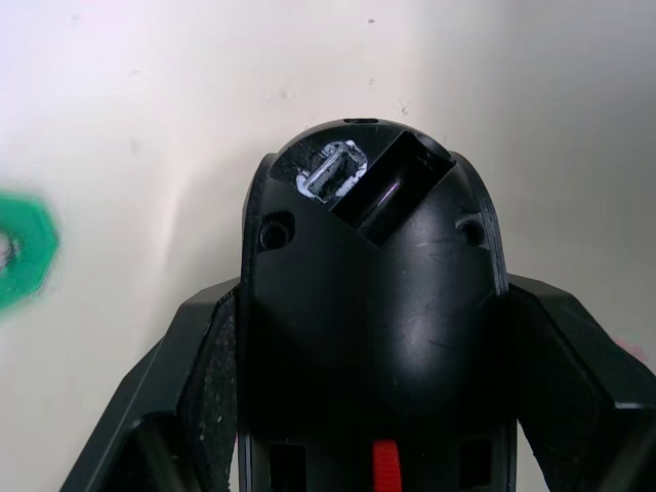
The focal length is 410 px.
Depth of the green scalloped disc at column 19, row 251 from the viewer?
148 millimetres.
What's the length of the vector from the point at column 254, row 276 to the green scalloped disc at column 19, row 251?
121 millimetres.
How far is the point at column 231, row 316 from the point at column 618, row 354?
66 millimetres.
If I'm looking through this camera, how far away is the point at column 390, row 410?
75 millimetres.
